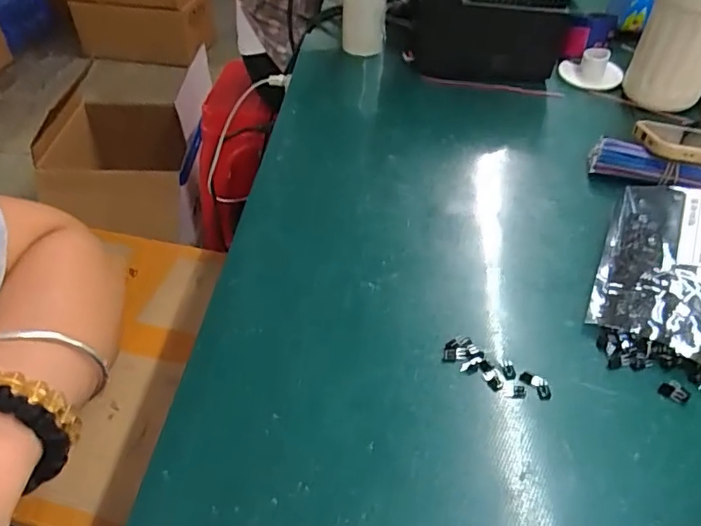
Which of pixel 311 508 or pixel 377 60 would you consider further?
pixel 377 60

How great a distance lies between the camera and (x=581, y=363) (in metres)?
0.317

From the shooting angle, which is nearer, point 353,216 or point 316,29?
point 353,216

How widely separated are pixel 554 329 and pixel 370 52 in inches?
15.76

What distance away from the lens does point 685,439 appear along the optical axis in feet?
0.912

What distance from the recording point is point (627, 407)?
0.292 meters

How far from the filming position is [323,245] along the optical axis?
1.273 ft

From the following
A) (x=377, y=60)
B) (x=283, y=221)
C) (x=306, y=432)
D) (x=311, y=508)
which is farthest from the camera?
(x=377, y=60)

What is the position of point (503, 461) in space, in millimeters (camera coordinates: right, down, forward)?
(78, 102, 265)

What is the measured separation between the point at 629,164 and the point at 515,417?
27.6cm

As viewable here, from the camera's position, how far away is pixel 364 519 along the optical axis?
0.785 feet

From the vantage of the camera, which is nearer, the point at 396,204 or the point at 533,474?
the point at 533,474

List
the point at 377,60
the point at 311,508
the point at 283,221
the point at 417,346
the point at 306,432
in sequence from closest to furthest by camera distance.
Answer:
the point at 311,508 < the point at 306,432 < the point at 417,346 < the point at 283,221 < the point at 377,60

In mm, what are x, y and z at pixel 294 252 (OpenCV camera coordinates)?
(-40, -7, 382)

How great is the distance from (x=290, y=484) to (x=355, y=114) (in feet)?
1.283

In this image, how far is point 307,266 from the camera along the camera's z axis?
372 mm

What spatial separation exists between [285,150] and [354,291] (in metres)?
0.177

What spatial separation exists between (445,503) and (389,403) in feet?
0.203

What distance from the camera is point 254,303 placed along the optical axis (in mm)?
342

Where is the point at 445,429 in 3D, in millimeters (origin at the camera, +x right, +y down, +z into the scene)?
(50, 89, 277)

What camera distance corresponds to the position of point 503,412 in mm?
288

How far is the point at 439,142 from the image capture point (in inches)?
19.80
